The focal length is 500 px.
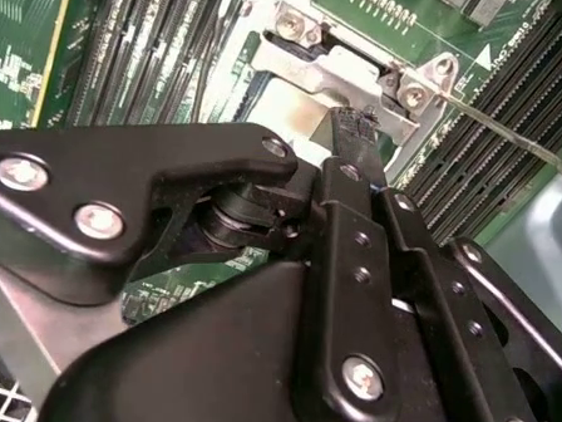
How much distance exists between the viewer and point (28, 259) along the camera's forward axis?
70mm

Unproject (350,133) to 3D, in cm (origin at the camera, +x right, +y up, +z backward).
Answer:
(2.2, 2.5, -16.0)

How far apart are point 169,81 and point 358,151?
0.224 feet

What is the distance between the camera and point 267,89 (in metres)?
0.164

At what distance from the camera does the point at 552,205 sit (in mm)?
184

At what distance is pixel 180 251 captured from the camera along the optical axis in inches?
4.24

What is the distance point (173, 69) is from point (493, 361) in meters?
0.133

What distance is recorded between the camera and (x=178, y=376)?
0.204ft

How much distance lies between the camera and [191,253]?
0.109 m

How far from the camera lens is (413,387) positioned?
79mm

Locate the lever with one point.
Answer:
(513, 138)

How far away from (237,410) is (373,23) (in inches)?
5.17

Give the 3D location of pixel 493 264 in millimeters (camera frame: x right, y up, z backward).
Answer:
(54, -14, -124)

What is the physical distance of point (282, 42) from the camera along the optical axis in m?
0.159

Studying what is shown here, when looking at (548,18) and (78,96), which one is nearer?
(548,18)

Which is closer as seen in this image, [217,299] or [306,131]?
[217,299]

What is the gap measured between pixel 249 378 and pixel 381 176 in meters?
0.092

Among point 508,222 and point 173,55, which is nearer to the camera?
point 173,55
